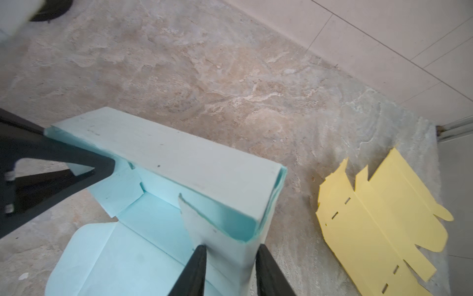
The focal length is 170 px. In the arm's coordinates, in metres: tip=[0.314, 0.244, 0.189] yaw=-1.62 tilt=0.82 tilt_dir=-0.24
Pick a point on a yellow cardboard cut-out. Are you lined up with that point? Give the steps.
Yellow cardboard cut-out: pixel (377, 219)
Spot straight below the gripper: (203, 234)
Offset right in the picture ≈ 0.347 m
Offset up in the picture ≈ 0.019 m
Picture right, in the arm's axes = (cos(yaw), sin(yaw)) = (cos(-1.62), sin(-1.62)) = (-0.049, -0.999)
Picture up, in the arm's axes = (-sin(yaw), cos(yaw)) = (0.999, -0.049)
Move = offset right × picture right + offset up × picture up = 0.347 × (-0.049, -0.999) + 0.019 × (0.999, -0.049) = (0.002, -0.348) m
Goal = tip + move = (0.314, 0.244) + (0.002, -0.348) = (0.316, -0.104) m
Length of the move = √(0.002² + (-0.348)²) = 0.348 m
Lined up (within 0.02 m)? 0.348 ≥ 0.02, so no
